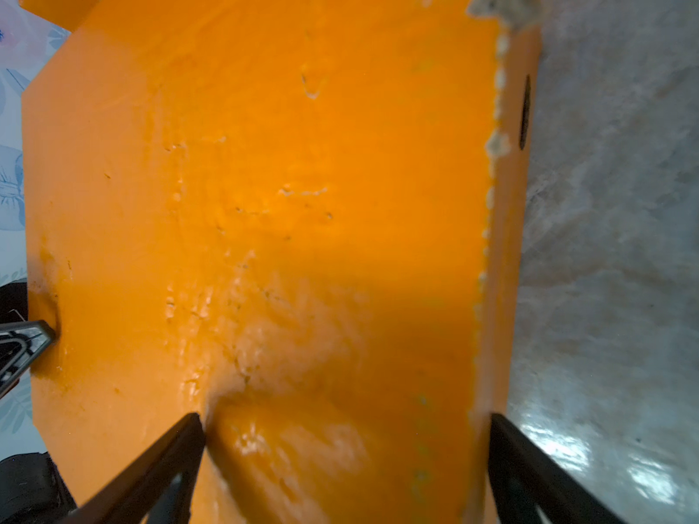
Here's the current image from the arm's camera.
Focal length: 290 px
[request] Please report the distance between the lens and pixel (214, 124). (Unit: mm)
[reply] approx. 89 millimetres
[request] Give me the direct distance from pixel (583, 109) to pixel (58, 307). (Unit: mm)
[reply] approx. 316 millimetres
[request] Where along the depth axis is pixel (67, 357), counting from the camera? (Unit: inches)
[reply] approx. 7.5 inches
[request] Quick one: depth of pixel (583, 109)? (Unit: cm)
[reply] approx. 12.6 centimetres
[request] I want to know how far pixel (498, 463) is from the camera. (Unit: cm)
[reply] approx. 8.6 centimetres
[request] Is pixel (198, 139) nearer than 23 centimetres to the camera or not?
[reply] yep
